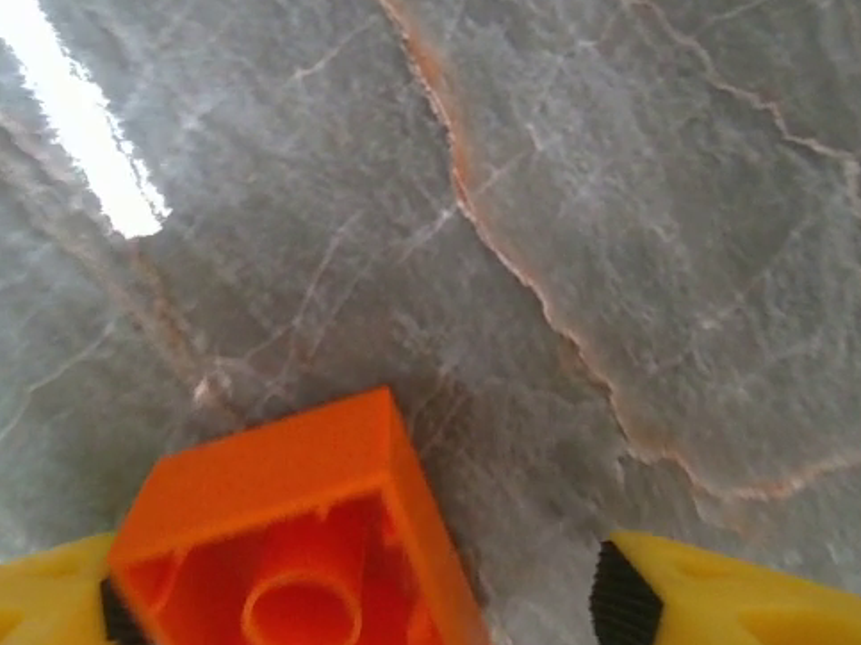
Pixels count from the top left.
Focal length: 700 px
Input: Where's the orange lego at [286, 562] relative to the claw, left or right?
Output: Should be left.
